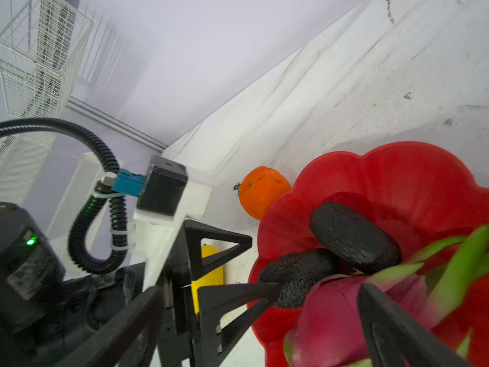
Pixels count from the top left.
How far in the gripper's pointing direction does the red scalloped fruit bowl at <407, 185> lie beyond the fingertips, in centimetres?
10.9
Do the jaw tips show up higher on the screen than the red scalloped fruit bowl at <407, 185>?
no
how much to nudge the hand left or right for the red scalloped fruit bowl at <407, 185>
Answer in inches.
5.7 to the right
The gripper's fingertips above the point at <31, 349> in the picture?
yes
